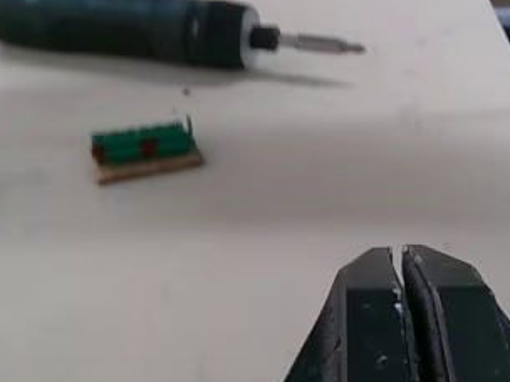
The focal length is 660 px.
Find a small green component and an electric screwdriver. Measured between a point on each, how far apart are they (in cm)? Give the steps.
Small green component: at (153, 141), depth ≈ 31.0 cm
Electric screwdriver: at (208, 32), depth ≈ 36.1 cm
Offset in the image plane ≈ 6.7 cm
Depth offset = 36.1 − 31.0 = 5.1 cm
Straight-line distance = √(offset in the image plane² + depth offset²) = √(6.7² + 5.1²) = 8.4 cm
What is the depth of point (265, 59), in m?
0.398
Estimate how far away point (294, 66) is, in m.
0.393
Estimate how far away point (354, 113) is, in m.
0.359
